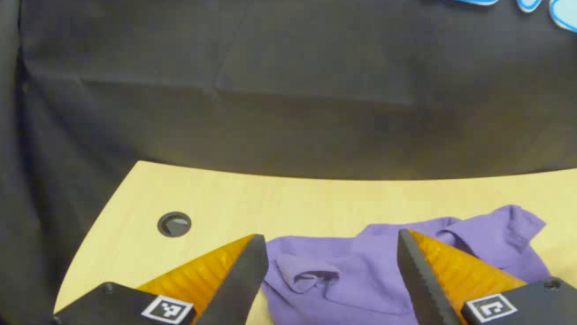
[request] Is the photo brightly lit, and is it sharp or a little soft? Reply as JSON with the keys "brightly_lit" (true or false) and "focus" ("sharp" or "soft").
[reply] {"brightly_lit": true, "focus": "soft"}
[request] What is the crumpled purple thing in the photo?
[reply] It is a piece of soft fabric, possibly a garment.
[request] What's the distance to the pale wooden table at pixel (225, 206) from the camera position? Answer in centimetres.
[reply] 44.7 cm
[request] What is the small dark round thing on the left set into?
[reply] It appears to be set into the pale wooden table top.
